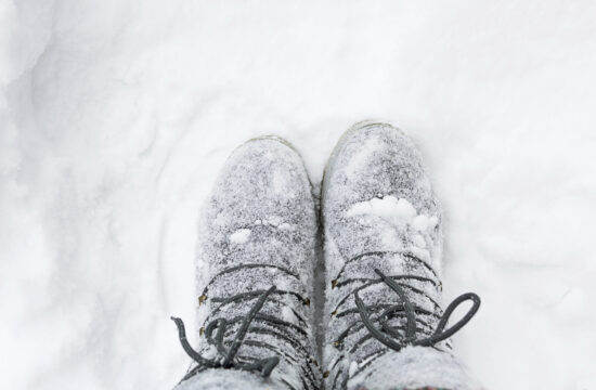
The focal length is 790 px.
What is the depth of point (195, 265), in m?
0.820
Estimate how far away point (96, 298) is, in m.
0.806
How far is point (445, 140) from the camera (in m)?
0.821
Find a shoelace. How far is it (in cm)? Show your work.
Location: (411, 319)
Endpoints: (362, 320), (477, 311)
Apparent size = √((477 - 362)² + (320 - 311)²) = 115 px
Physical size ≈ 9.5 cm
Distance from the camera = focal length × physical size / apparent size = 790 × 9.5 / 115 = 65.3 cm
